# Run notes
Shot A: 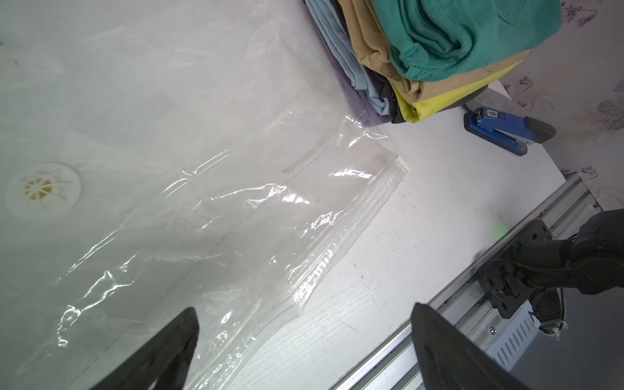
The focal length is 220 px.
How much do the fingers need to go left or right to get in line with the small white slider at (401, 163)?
right: 0.152 m

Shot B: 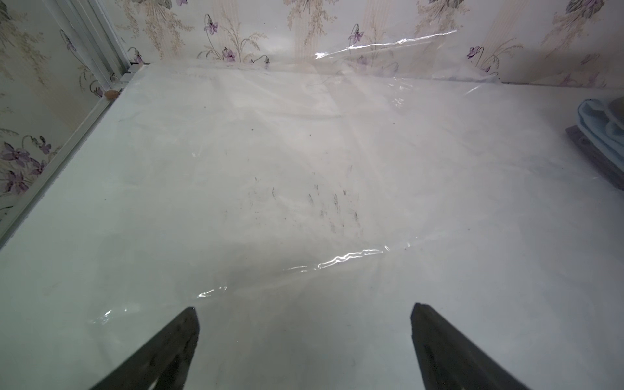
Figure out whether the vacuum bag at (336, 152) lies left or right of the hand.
right

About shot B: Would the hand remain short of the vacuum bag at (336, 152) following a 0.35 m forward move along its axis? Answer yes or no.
no

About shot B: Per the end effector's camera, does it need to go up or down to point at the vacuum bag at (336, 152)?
up

